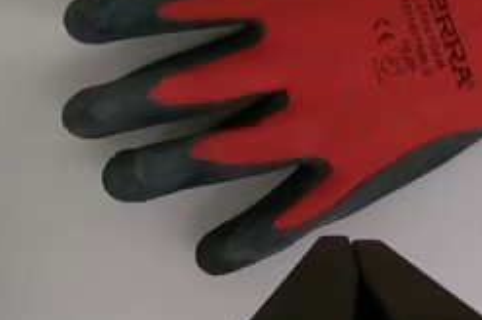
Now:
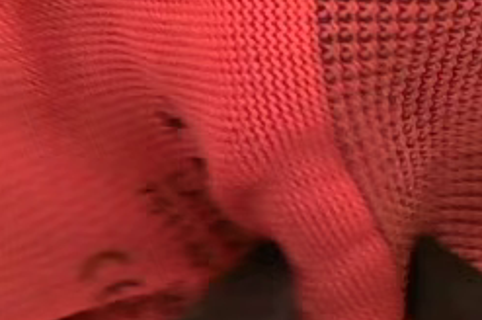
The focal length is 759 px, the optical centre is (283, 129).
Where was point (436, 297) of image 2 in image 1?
on the gripper
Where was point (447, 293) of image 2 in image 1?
on the gripper
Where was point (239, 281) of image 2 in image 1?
on the gripper
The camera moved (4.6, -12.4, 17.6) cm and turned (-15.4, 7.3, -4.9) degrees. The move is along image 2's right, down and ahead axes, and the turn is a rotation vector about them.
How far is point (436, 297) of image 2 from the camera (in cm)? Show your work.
Match in image 1: it moves with the camera, so can't triangulate
Estimated depth ≈ 8.9 cm
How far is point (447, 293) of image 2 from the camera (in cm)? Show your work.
Match in image 1: it moves with the camera, so can't triangulate
Estimated depth ≈ 8.7 cm
